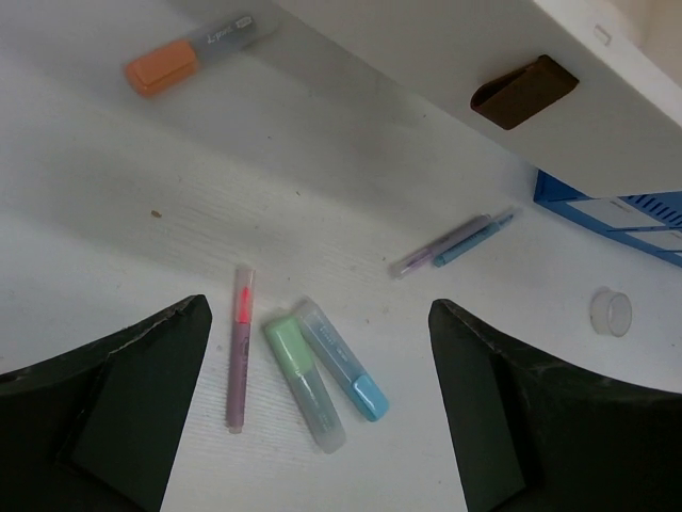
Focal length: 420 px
**In standard image coordinates, where y grows downward, which of the blue highlighter seen at (343, 363) or the orange highlighter seen at (176, 59) has the larger y value?**
the blue highlighter

**Imagine walking toward the camera from a point far beyond both objects along its line of sight. Which would you reach second, the brown drawer handle or the green highlighter seen at (301, 379)?**
the brown drawer handle

**When swapping the orange highlighter seen at (176, 59) and the blue highlighter seen at (343, 363), which object travels toward the left of the frame: the orange highlighter seen at (176, 59) or the blue highlighter seen at (343, 363)?**
the blue highlighter

**If the brown drawer handle slid sideways at a constant speed, which way, right or left, would get it out of the photo later?**
left

**To push the brown drawer handle out of the shot without it ever being centred, should the camera turn left or right?**
left

**Which way would a fan aimed from the orange highlighter seen at (176, 59) at the blue highlighter seen at (343, 363) push the air, right or left as seen by the camera?**
right

